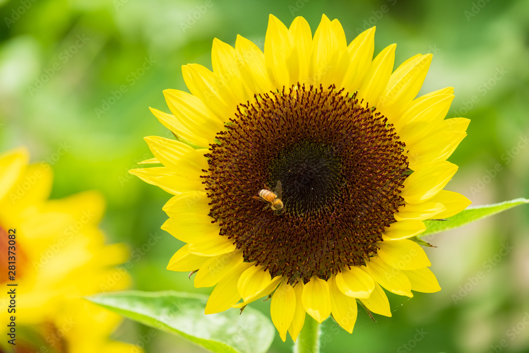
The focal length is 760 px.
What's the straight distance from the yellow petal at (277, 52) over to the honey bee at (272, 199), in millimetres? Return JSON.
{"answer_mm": 63}
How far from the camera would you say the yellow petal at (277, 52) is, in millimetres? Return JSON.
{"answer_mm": 329}
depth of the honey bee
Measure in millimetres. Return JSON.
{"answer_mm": 332}
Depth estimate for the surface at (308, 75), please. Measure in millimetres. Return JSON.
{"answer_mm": 339}
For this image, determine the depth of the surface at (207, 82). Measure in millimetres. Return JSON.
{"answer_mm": 333}
